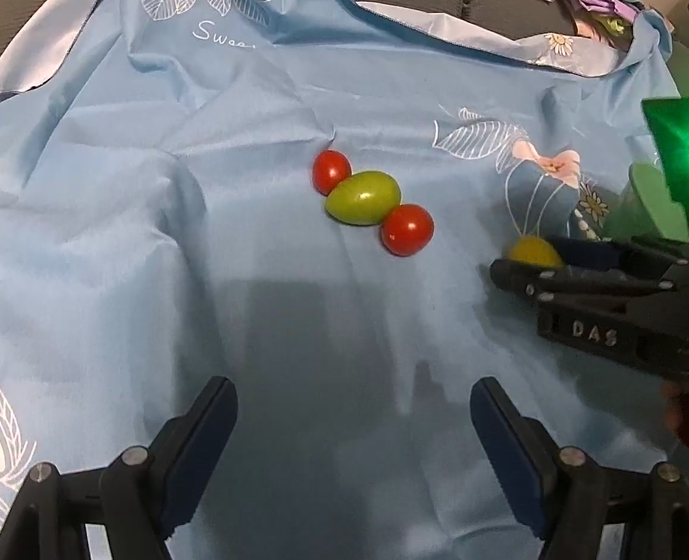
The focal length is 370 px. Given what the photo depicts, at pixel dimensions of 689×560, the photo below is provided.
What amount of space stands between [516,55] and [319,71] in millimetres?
363

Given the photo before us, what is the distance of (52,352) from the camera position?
138 mm

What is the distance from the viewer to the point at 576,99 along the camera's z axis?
1.437 feet

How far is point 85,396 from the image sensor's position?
0.432ft

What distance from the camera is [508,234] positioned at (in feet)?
0.83

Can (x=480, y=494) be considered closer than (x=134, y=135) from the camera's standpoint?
Yes

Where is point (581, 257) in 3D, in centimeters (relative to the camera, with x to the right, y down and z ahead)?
(15.0, -1.5, 19.6)

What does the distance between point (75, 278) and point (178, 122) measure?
15.6cm

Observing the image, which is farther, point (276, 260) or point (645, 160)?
point (645, 160)

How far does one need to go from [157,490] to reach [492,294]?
0.674ft

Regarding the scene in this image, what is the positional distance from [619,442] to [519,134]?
0.26 metres

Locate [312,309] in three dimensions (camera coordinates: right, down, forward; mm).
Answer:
(-17, 15, 186)

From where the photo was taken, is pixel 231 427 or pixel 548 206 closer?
pixel 231 427

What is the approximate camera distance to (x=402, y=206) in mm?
209

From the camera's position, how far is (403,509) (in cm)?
13.3

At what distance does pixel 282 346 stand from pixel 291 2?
40.6 centimetres

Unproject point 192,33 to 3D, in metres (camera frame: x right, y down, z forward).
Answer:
(-0.186, -0.298, 0.338)

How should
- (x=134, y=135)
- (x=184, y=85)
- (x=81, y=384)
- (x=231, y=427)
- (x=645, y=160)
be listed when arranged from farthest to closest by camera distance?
(x=645, y=160) → (x=184, y=85) → (x=134, y=135) → (x=81, y=384) → (x=231, y=427)

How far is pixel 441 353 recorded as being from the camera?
7.24 inches

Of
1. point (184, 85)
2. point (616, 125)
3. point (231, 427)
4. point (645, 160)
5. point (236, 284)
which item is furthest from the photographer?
point (616, 125)

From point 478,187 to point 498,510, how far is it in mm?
232

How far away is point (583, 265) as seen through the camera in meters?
0.20

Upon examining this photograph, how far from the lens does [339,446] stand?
14.7 centimetres
